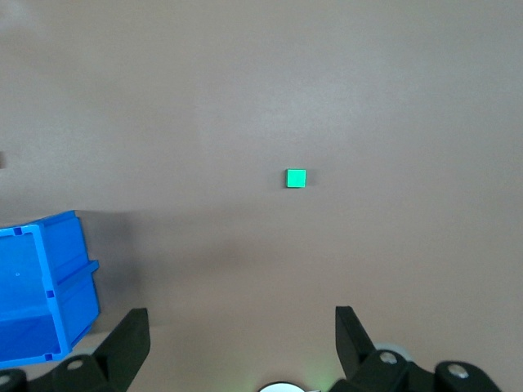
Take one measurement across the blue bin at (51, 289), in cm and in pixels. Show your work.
True size ≈ 25.4 cm
Opposite edges: (49, 217), (49, 360)
Size in the image = 360 − 217 = 143 px
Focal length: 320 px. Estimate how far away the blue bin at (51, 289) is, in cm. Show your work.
Depth = focal length × true size ÷ size in the image = 320 × 25.4 ÷ 143 = 56.8 cm
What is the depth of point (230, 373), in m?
0.724
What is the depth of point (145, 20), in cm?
61.3
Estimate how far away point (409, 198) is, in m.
0.665
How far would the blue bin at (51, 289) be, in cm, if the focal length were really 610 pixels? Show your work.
Depth = focal length × true size ÷ size in the image = 610 × 25.4 ÷ 143 = 108.3 cm
